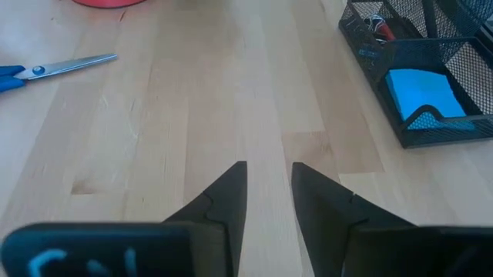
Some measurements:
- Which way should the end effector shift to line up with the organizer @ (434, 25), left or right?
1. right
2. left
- 1
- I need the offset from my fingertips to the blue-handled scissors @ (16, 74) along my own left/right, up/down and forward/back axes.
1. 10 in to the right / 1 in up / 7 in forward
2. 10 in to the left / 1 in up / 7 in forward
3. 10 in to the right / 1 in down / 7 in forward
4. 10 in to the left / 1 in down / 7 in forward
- 2
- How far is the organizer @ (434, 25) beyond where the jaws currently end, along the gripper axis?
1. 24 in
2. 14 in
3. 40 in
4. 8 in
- 4
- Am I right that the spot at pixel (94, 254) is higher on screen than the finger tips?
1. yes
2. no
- 2
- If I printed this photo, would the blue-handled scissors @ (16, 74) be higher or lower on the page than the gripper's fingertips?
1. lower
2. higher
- 2
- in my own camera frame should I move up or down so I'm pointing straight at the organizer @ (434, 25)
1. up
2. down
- 1
